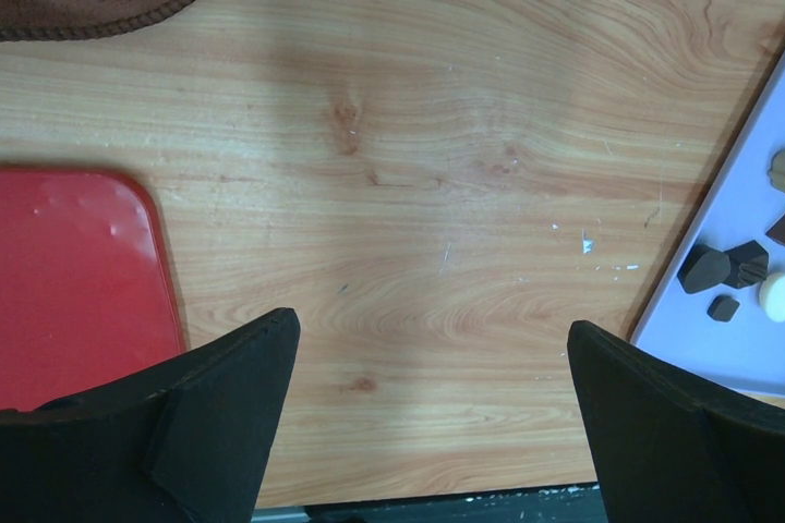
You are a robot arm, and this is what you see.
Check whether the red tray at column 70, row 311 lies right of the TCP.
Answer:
No
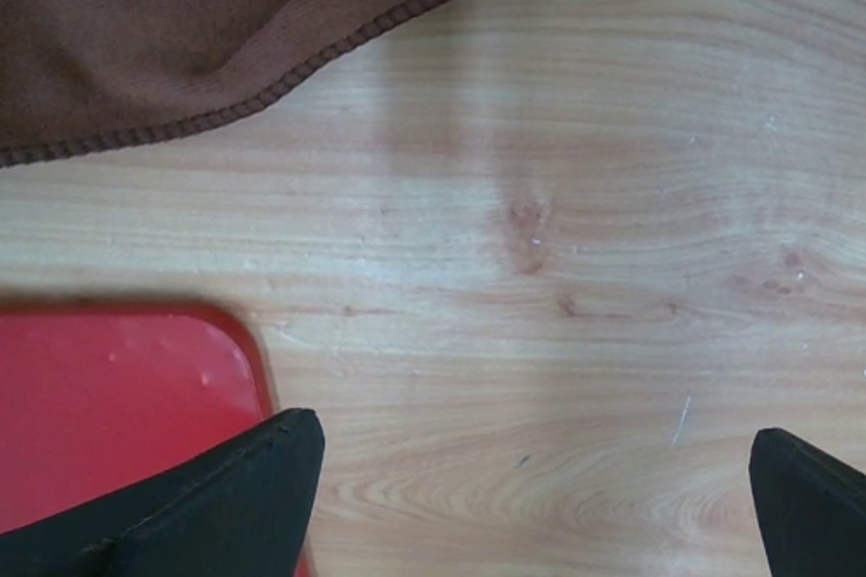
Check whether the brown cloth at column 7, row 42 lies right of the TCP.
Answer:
No
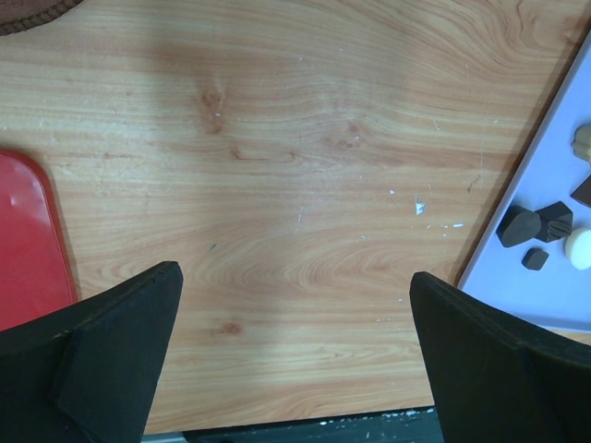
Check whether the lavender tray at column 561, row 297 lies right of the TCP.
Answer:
Yes
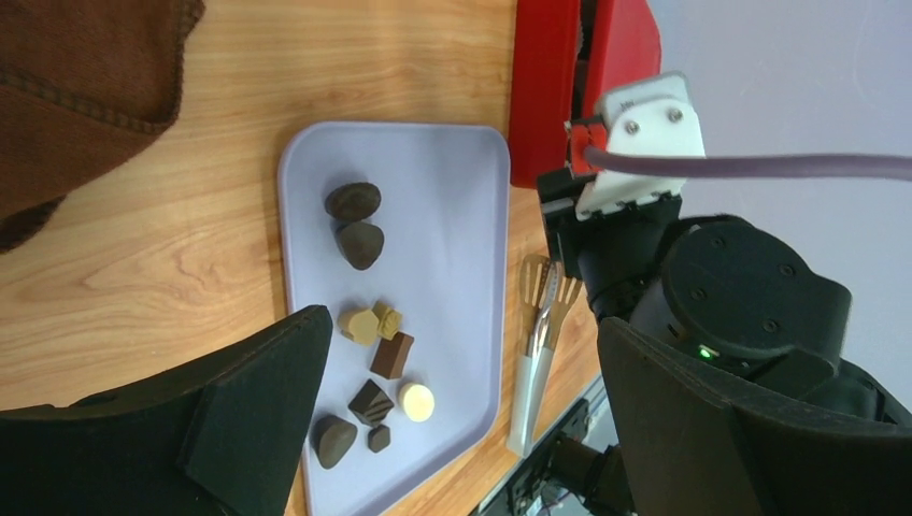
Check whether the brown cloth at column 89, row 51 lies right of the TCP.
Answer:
No
